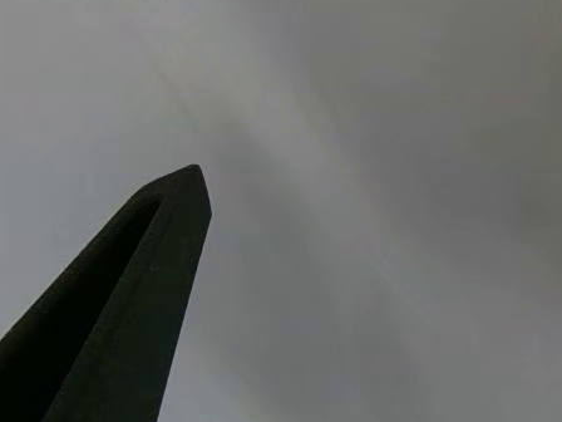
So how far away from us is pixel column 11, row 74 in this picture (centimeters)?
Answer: Roughly 20.7 cm from the viewpoint.
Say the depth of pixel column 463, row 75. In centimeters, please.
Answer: It's 18.6 cm away.
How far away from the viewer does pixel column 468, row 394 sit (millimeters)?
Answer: About 215 mm from the camera.
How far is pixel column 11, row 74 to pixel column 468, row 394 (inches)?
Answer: 5.5 in
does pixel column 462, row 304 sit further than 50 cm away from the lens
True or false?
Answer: false
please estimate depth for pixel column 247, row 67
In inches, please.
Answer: Estimated at 7.7 in.
